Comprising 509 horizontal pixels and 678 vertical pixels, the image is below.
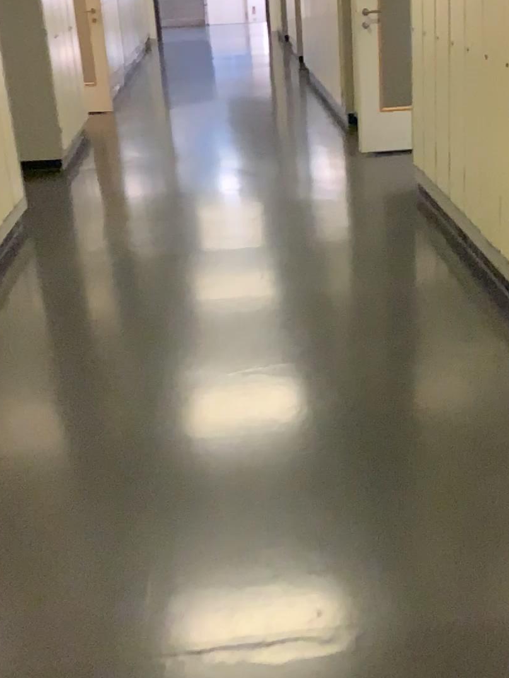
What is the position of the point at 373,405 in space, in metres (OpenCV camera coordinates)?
(0.40, 0.22, 3.35)

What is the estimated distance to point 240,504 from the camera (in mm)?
2815

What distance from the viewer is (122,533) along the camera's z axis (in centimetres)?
273

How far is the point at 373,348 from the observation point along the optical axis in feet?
12.5

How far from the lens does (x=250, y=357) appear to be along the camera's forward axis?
380 cm

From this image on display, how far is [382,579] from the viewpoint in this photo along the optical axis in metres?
2.43

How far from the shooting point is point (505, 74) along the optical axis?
12.6 feet

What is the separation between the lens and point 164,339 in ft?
13.3

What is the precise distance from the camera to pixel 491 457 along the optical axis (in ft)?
9.74

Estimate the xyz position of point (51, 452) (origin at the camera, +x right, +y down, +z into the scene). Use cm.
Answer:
(-64, 36, 322)

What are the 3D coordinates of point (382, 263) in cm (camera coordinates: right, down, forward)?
(61, -36, 473)

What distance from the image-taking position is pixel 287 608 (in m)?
2.35
